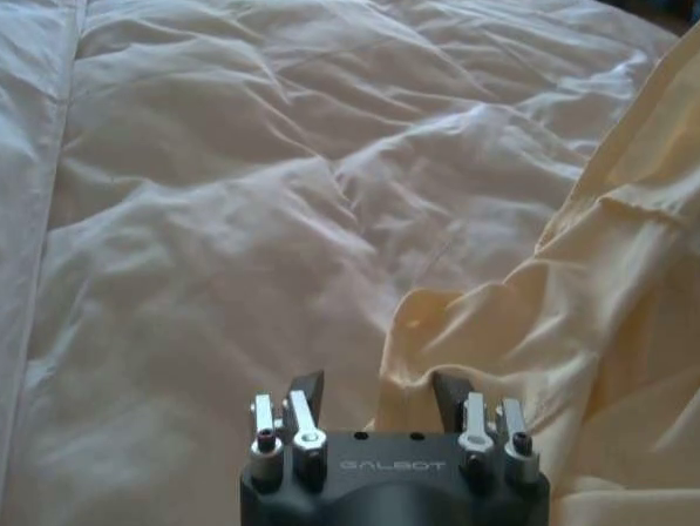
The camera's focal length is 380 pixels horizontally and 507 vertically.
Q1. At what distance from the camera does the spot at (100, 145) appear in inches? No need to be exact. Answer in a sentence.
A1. That's 17 in.

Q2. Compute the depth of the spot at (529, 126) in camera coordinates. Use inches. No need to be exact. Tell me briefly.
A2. Approximately 19 in.

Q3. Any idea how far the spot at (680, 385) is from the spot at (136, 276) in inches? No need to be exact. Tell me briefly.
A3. ~15 in

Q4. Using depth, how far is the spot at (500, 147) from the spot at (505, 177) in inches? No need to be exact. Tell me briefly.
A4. About 2 in.

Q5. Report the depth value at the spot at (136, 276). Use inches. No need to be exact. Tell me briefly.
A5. Close to 12 in.

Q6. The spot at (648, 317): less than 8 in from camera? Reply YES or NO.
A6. NO

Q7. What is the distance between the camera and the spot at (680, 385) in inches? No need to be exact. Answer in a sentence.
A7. Its depth is about 9 in.

